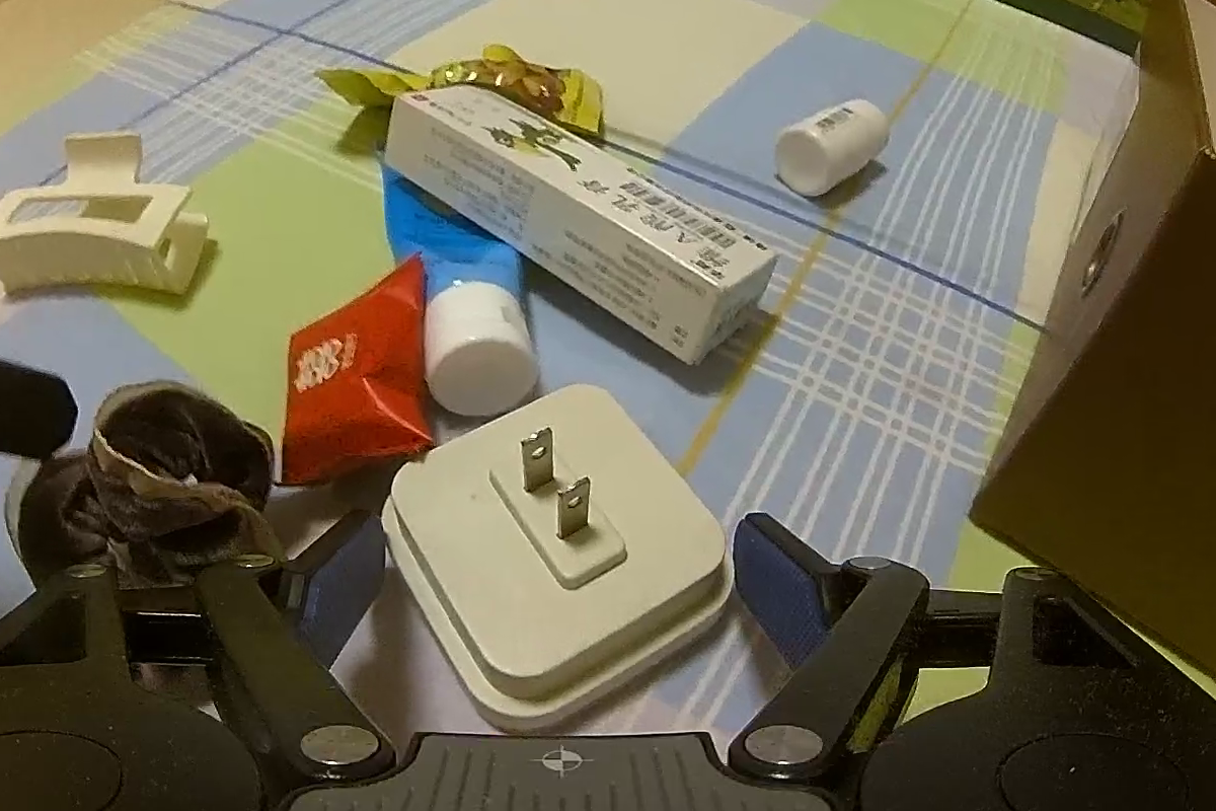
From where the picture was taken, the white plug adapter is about 130 millimetres away.
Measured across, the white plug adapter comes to 55 millimetres.
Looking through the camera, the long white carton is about 208 millimetres away.
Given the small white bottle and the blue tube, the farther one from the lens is the small white bottle.
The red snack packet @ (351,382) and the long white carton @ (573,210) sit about 78 millimetres from each other.
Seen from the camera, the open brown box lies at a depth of 118 millimetres.
